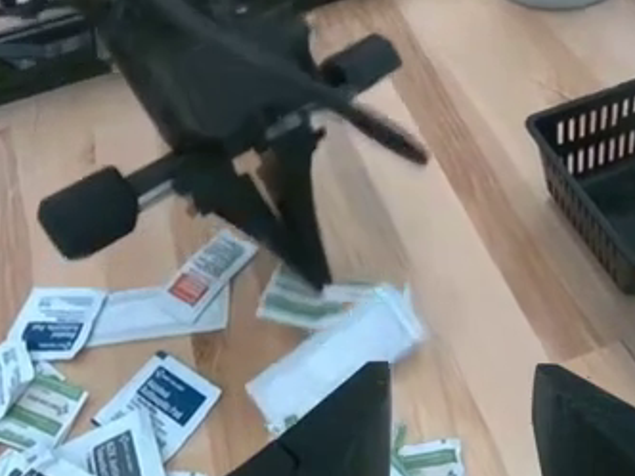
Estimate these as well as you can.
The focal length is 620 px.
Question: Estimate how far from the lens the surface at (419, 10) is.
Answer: That's 50.8 cm.

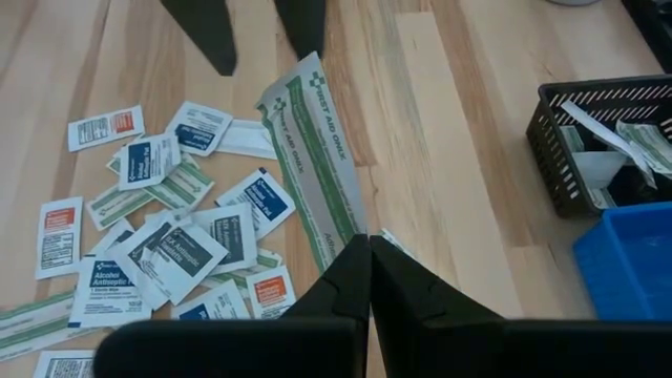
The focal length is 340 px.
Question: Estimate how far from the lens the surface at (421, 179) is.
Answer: That's 29.8 cm.

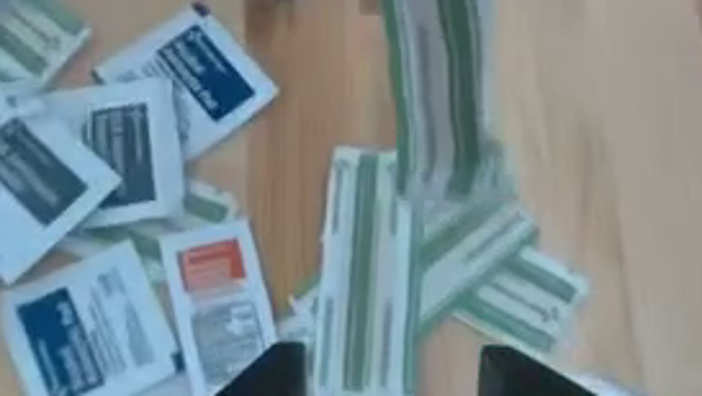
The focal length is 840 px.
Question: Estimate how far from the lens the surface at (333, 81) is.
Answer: That's 31.2 cm.

